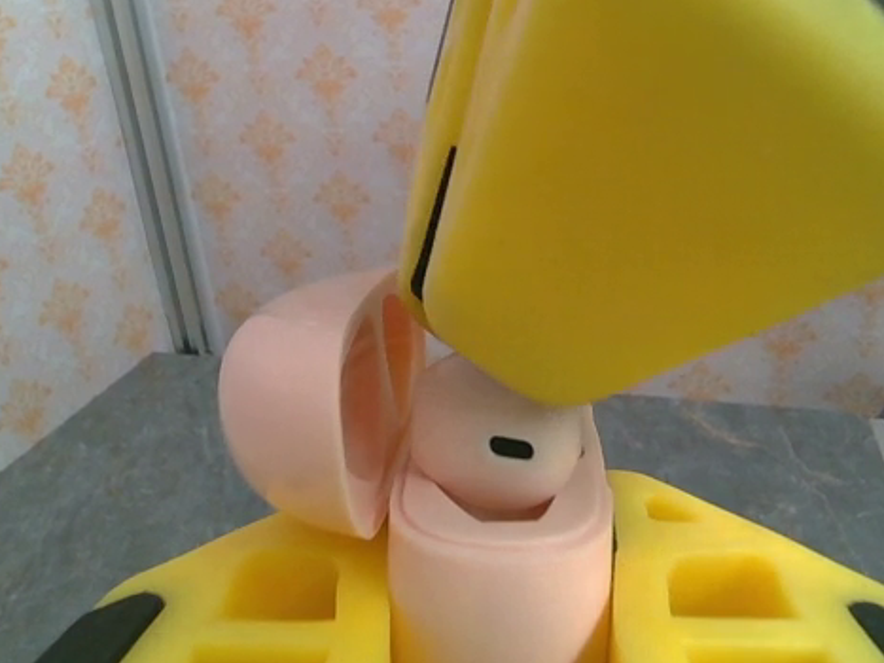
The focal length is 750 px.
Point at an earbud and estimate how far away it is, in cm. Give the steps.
Location: (495, 447)
Edge pixels: (413, 413), (568, 478)
Size in the image = √((568 − 413)² + (478 − 413)²) = 168 px
Physical size ≈ 1.5 cm
Depth = focal length × physical size / size in the image = 750 × 1.5 / 168 = 6.7 cm
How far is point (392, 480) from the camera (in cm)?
7.3
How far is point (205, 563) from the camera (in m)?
0.065
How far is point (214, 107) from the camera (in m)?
0.736
